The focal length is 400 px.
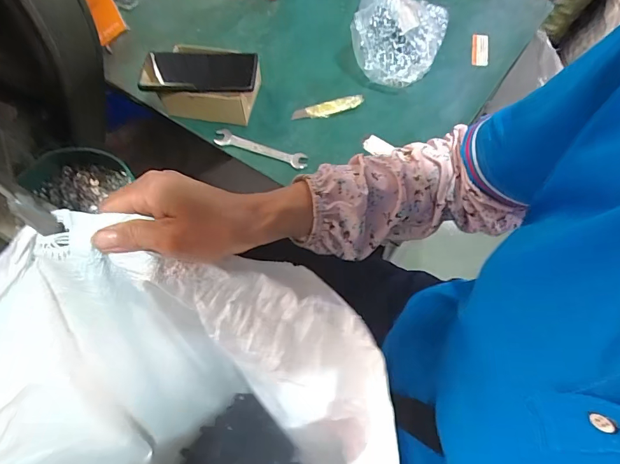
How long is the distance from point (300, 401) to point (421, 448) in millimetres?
130

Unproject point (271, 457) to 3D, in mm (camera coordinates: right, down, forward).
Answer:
(-84, 492, 872)

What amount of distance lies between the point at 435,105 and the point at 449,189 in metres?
0.354

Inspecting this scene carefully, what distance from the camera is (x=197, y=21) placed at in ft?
2.207

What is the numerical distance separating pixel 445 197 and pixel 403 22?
0.497 m

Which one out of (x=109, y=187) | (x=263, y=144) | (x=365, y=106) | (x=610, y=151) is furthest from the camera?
(x=365, y=106)

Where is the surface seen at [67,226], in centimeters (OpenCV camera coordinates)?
(-16.8, -0.4, 27.7)

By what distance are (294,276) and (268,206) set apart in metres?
0.071

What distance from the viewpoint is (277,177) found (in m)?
0.551

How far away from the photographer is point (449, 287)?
48.2 centimetres

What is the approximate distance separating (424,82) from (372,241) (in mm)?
407

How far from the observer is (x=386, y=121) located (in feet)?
2.066

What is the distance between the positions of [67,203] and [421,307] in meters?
0.419

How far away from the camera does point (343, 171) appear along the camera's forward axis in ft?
1.129

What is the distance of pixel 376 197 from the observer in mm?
330

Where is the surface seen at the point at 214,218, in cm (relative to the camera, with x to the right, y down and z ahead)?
(-6.7, -1.0, 28.0)

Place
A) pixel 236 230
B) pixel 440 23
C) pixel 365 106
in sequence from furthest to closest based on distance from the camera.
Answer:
pixel 440 23, pixel 365 106, pixel 236 230

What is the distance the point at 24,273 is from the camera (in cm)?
29.7

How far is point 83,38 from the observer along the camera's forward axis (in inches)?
18.33

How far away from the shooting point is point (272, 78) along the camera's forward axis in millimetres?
634

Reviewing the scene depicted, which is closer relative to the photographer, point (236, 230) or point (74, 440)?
point (236, 230)

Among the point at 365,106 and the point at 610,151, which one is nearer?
the point at 610,151

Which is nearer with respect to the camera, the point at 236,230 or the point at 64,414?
the point at 236,230
